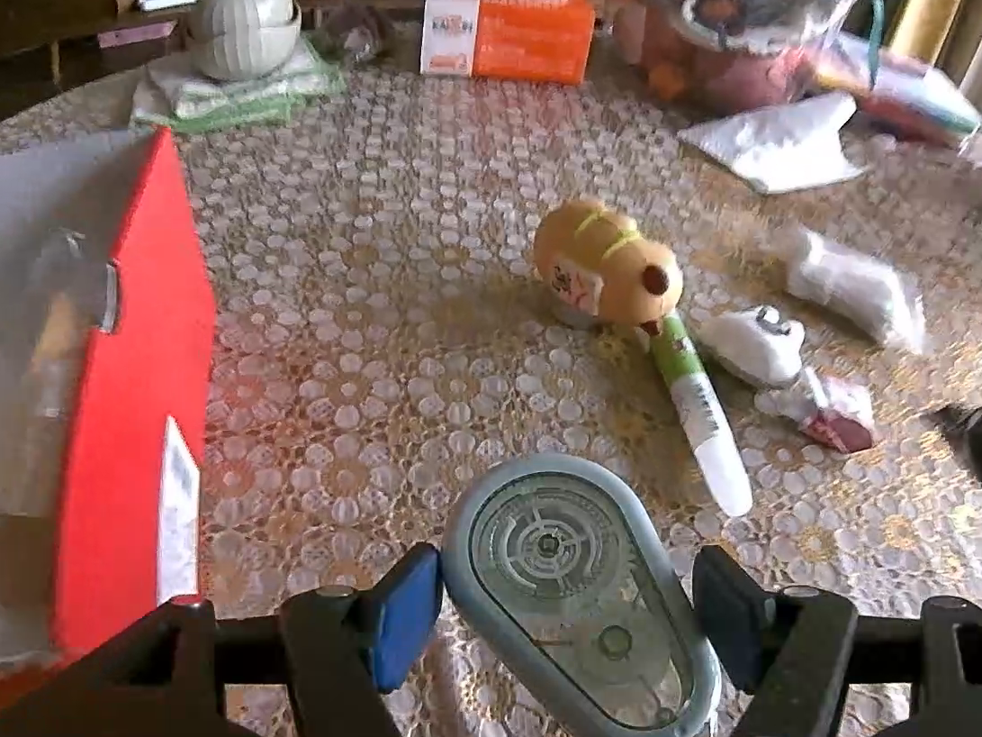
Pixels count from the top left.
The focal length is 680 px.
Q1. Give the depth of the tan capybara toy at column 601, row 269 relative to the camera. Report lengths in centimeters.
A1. It's 28.3cm away.

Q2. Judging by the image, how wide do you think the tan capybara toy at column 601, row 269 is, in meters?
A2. 0.067m, roughly.

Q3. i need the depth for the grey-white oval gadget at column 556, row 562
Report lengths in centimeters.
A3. 14.8cm or so.

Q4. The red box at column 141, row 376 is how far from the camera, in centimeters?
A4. I'd estimate 18.6cm.

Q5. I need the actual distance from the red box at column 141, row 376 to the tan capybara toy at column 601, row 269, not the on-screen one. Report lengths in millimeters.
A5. The distance is about 186mm.

